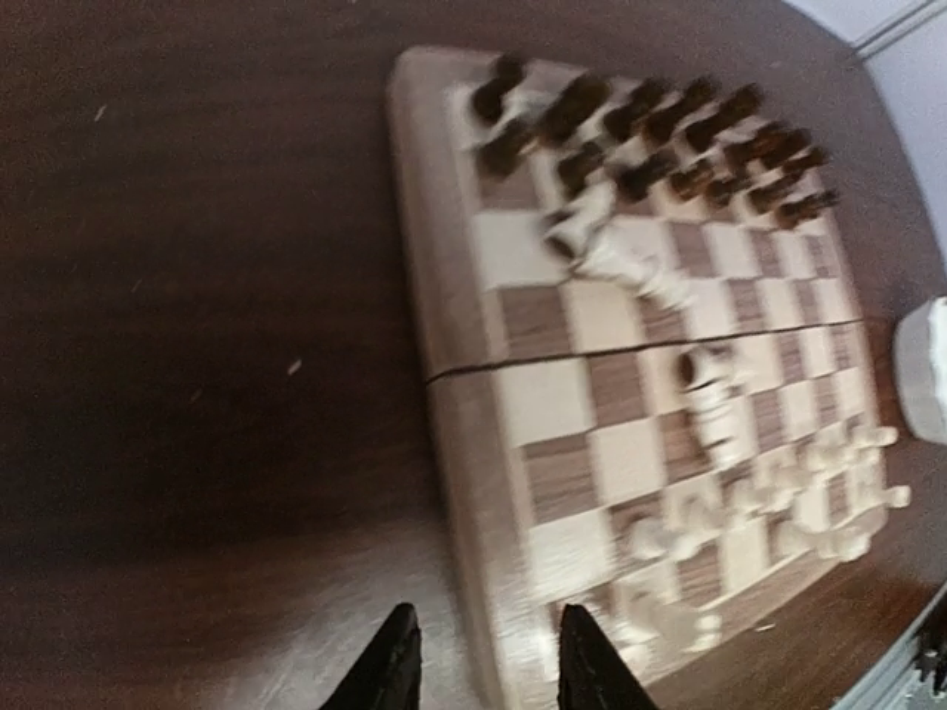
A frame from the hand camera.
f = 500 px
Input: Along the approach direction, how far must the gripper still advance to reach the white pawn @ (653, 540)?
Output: 3.1 inches
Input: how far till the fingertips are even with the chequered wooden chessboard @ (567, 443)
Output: 3.5 inches
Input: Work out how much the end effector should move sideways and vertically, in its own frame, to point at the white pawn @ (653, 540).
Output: 2.6 inches right, then 2.1 inches down
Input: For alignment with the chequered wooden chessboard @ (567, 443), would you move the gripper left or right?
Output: right
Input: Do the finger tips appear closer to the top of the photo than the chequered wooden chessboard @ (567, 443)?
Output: no
